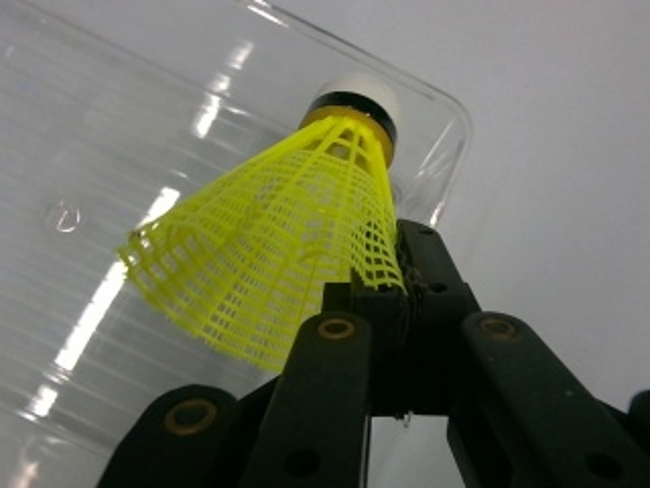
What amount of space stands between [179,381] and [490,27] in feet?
0.71

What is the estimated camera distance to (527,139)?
0.676 ft

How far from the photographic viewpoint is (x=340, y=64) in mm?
204

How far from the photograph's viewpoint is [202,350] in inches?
7.24

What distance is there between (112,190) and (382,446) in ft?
0.51

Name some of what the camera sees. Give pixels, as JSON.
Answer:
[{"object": "yellow plastic mesh shuttlecock", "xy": [275, 249]}]

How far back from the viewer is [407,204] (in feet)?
0.65

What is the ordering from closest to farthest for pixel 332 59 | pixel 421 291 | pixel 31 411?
1. pixel 421 291
2. pixel 31 411
3. pixel 332 59

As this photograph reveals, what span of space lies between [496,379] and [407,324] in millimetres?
23

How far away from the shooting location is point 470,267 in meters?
0.20

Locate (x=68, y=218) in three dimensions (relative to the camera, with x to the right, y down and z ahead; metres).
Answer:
(-0.106, -0.010, 0.187)

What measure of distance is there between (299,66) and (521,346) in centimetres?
17.2

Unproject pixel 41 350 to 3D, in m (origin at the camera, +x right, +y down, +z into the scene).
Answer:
(-0.112, 0.042, 0.180)

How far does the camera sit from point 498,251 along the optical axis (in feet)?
0.65

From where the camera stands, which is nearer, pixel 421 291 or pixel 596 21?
pixel 421 291

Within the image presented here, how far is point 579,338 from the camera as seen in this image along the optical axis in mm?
196

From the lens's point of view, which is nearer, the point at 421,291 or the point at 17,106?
the point at 421,291

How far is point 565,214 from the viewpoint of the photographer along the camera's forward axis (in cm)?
20.2
